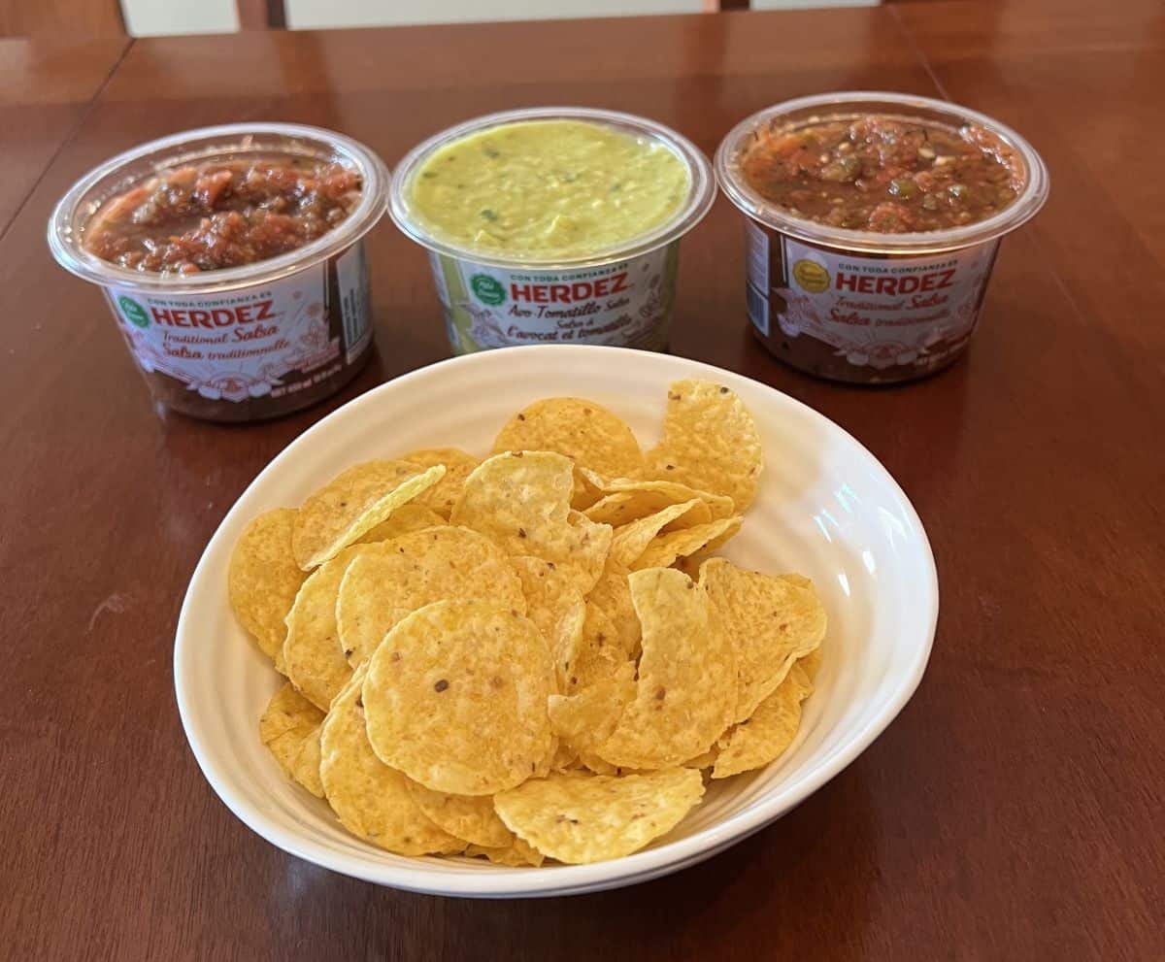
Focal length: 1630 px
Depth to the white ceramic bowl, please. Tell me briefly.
I'd say 19.6in.
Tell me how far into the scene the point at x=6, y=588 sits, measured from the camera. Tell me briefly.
Its depth is about 20.2in.
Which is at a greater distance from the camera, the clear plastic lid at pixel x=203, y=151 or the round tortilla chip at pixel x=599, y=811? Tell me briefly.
The clear plastic lid is more distant.
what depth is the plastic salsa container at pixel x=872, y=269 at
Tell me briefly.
Maybe 21.1in.
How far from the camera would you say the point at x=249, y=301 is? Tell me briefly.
Close to 21.0in.
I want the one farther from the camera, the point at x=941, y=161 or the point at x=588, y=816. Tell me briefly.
The more distant is the point at x=941, y=161.
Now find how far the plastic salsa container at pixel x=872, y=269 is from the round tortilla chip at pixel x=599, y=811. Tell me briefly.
That's roughly 8.5in.
